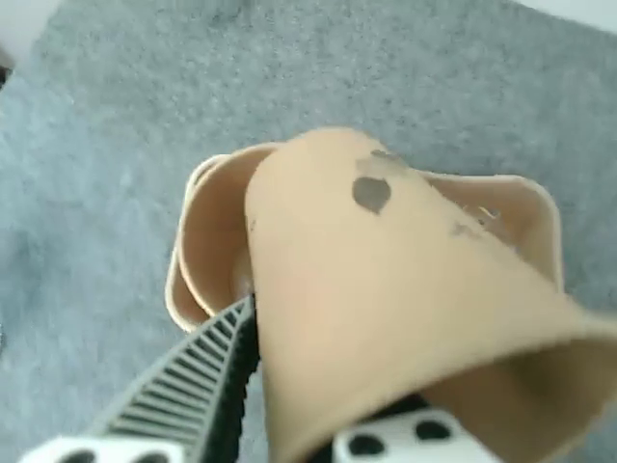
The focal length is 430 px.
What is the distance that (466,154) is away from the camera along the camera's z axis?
0.33 m

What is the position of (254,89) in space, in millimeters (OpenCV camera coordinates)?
(-39, -112, 345)

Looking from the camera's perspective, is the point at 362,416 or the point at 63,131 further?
the point at 63,131

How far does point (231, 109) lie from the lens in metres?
0.34

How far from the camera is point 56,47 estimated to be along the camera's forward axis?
367 millimetres

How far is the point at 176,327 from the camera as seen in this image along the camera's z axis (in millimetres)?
320

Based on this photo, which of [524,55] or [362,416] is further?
[524,55]

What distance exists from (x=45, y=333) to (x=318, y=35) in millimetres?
313

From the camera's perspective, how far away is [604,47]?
34.1 centimetres

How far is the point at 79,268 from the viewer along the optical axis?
334 mm

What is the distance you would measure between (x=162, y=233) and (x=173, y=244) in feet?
0.04

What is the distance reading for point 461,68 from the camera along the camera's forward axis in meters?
0.34

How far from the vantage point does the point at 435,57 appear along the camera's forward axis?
1.136ft

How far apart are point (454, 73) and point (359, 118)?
83mm

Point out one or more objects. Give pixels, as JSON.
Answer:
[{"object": "nested cups", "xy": [207, 260]}]

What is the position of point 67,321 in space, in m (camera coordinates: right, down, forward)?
(-0.178, 0.068, 0.328)

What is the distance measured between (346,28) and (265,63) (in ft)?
0.23
